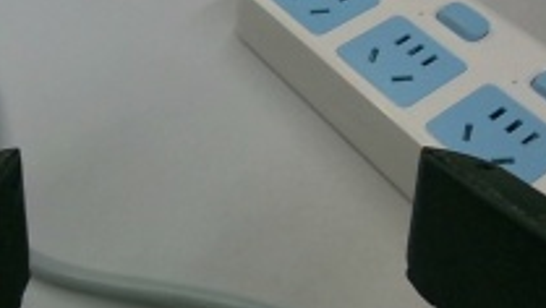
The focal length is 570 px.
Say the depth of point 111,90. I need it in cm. Roughly 23.1 cm
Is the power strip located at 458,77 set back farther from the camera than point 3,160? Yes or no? Yes
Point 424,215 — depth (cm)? Roughly 10.2 cm
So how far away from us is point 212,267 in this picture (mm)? Roughly 193 mm
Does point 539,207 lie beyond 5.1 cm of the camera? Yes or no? Yes
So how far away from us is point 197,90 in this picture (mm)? Roughly 235 mm
